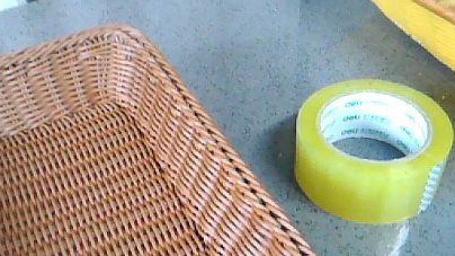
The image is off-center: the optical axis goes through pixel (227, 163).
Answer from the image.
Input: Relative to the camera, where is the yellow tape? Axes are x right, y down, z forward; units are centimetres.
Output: 9.1, 1.8, 38.6
